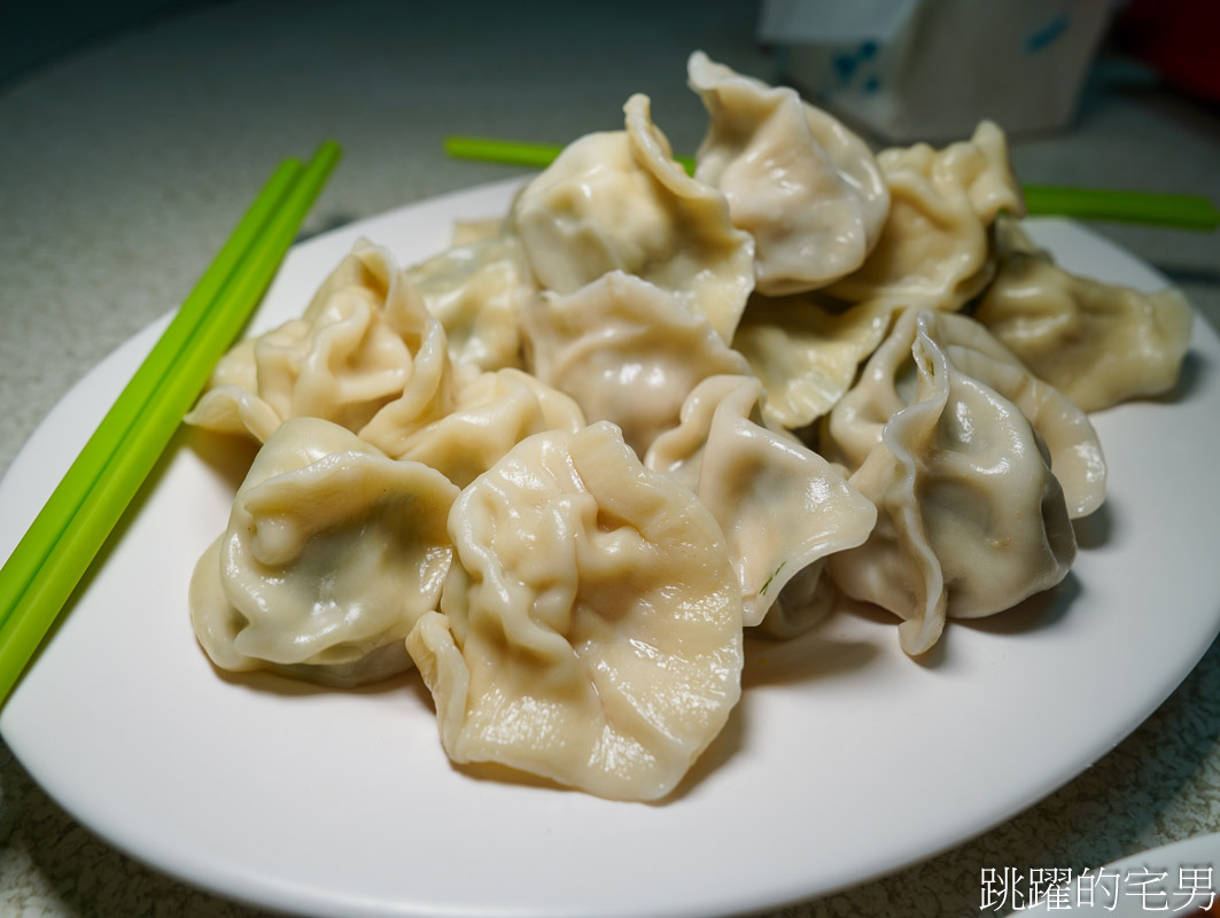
depth at the pile of dumplings: 310mm
depth at the spot at x=685, y=403: 311mm
depth at the dumpling wrapper at pixel x=583, y=620: 275mm
depth at the spot at x=102, y=479: 299mm
depth at the spot at x=806, y=642: 289mm
depth at the spot at x=1081, y=581: 295mm
the dumpling wrapper at pixel x=583, y=620 to the pile of dumplings at pixel x=670, y=433 dist: 52mm
